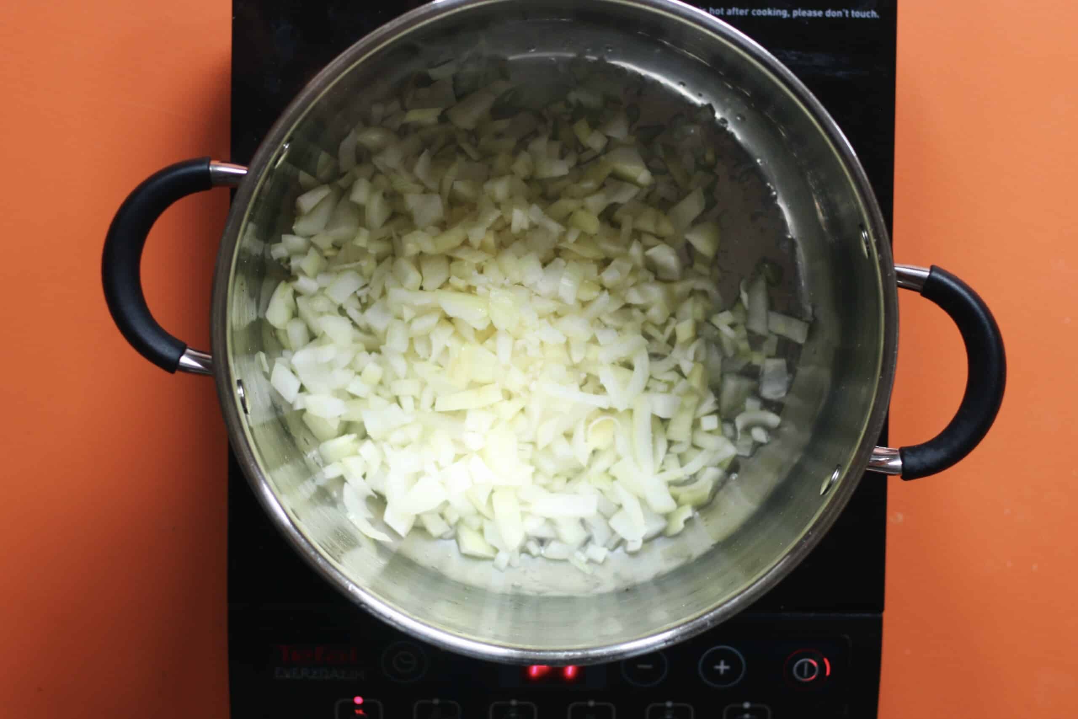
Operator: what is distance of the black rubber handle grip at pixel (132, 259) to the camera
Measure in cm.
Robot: Somewhere near 33.4 centimetres.
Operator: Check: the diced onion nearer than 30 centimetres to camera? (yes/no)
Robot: no
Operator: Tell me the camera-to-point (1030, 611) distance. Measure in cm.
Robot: Somewhere near 43.4 centimetres.
